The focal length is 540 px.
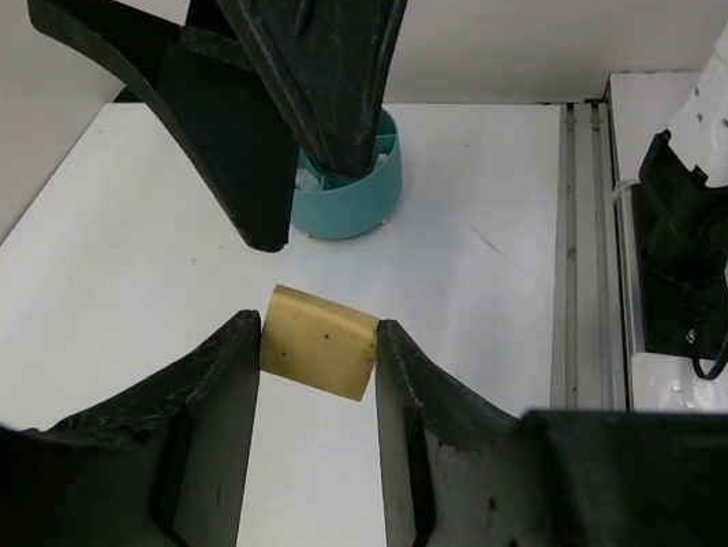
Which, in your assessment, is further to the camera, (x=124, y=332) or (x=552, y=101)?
(x=552, y=101)

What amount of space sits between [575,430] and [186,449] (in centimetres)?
6.1

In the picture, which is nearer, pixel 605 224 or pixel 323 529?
pixel 323 529

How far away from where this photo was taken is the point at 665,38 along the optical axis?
25.33 inches

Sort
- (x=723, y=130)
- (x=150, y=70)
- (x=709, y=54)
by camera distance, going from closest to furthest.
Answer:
1. (x=150, y=70)
2. (x=723, y=130)
3. (x=709, y=54)

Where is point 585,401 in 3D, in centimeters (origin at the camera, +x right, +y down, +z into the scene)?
(18.9, 10.9, 46.6)

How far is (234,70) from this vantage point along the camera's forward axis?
186mm

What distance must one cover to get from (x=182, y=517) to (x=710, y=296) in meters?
0.532

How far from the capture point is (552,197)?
59.9 centimetres

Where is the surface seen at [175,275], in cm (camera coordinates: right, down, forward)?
(-21.8, 0.2, 61.1)

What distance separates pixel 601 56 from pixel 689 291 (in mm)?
341

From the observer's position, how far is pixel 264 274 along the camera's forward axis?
0.594 meters

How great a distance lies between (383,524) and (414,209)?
0.334 m

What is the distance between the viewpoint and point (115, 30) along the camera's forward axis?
6.76 inches

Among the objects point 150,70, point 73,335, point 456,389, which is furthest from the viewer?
point 73,335

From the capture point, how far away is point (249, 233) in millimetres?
175

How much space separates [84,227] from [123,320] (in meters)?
0.181

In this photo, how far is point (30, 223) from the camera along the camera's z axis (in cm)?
70.3

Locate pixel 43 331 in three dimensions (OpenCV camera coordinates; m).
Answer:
(-0.366, 0.066, 0.591)

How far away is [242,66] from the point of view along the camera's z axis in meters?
0.188

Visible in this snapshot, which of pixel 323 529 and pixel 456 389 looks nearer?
pixel 456 389

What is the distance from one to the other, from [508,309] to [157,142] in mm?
548

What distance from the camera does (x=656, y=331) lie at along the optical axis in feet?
1.574
